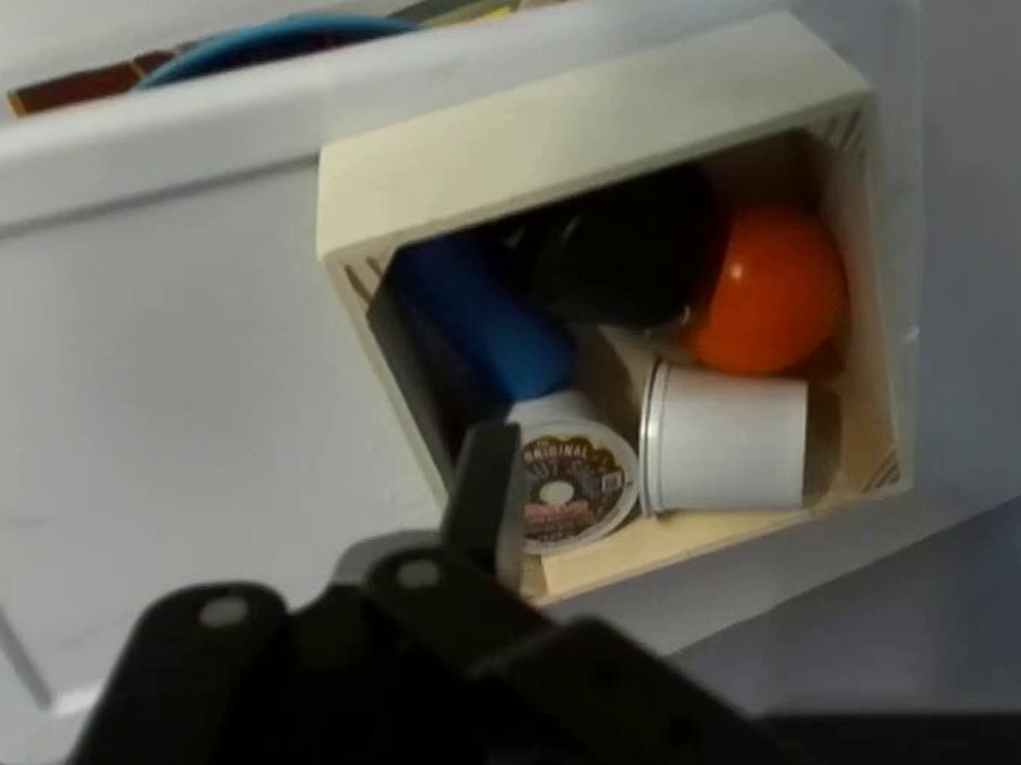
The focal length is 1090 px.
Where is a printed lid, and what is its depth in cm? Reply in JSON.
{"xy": [575, 485], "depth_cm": 31.3}
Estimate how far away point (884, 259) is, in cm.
29.0
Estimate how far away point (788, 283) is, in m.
0.303
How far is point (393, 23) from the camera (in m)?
0.304
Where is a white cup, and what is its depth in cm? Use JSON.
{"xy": [730, 439], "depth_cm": 30.5}
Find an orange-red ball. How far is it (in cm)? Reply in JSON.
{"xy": [765, 292], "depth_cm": 30.2}
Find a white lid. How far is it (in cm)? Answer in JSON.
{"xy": [106, 381], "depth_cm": 31.3}
